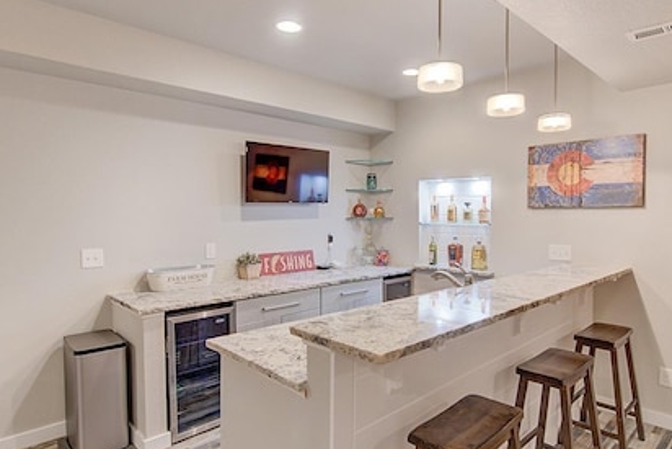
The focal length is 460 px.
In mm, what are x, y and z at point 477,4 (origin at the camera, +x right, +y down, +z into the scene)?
(782, -1193, 2625)

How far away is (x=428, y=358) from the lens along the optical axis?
1763 millimetres

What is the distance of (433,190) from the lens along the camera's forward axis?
4.62m

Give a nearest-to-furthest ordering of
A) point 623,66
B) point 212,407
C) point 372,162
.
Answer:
point 623,66
point 212,407
point 372,162

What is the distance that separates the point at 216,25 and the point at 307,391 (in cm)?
241

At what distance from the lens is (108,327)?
3.25m

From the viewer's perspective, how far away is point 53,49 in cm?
279

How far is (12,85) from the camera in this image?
116 inches

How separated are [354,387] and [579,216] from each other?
2.68m

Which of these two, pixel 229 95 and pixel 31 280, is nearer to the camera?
pixel 31 280

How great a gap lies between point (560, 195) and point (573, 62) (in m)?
0.97

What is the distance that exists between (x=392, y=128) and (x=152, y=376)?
3.17m

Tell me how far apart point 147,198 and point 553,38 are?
2.76 metres

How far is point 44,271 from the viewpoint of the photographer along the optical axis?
9.86 ft

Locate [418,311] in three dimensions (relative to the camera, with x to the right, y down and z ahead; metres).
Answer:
(0.34, 0.35, 1.84)

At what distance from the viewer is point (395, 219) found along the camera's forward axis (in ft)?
15.7

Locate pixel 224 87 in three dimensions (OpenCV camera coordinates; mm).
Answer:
(-786, -963, 3492)

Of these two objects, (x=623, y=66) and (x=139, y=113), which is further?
(x=139, y=113)

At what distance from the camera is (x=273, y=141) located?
4181mm

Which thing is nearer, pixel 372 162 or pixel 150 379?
pixel 150 379

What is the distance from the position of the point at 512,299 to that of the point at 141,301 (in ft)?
7.38

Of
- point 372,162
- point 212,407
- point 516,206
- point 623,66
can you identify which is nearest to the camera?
point 623,66

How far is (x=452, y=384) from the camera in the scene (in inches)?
74.0
